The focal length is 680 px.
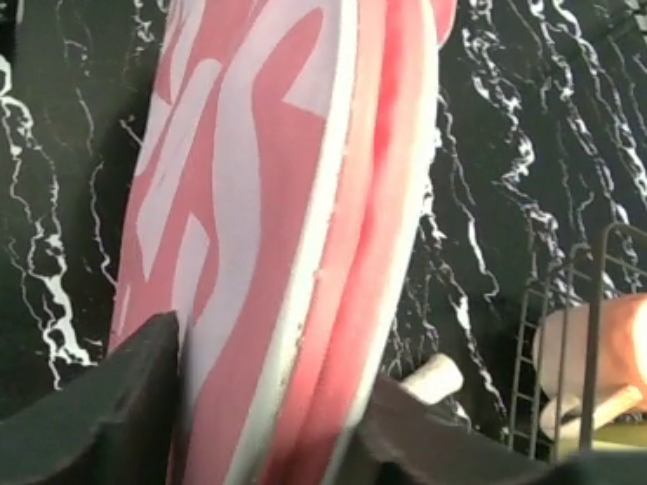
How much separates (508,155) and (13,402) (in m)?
0.486

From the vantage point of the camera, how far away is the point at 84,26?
0.496 metres

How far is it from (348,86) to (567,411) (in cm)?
47.7

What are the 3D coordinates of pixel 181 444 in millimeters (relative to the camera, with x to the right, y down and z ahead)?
(-25, 36, 119)

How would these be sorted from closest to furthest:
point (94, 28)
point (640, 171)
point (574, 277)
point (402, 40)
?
1. point (402, 40)
2. point (94, 28)
3. point (574, 277)
4. point (640, 171)

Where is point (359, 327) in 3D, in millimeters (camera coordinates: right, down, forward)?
(5, 12, 98)

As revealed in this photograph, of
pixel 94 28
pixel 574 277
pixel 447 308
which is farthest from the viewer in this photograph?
pixel 574 277

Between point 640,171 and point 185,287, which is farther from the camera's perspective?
point 640,171

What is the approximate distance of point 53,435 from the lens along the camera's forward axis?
79mm

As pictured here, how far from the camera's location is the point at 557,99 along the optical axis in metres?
0.724

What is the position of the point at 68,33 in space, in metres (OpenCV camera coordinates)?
(-0.190, -0.156, 0.488)

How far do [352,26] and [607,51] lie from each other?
0.774 meters

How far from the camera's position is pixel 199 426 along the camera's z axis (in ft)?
0.368

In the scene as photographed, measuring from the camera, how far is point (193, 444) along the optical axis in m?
0.113

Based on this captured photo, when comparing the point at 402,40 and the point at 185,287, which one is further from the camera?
the point at 185,287

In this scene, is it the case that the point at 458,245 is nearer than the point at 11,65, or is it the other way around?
the point at 11,65

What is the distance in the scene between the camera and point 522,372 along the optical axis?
1.919 ft

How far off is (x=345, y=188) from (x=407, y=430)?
3.5cm

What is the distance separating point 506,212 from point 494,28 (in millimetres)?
206

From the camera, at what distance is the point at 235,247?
12.0 centimetres

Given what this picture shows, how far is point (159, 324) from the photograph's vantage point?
5.24 inches

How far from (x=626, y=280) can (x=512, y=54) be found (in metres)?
0.251

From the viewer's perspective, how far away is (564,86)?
0.737 meters
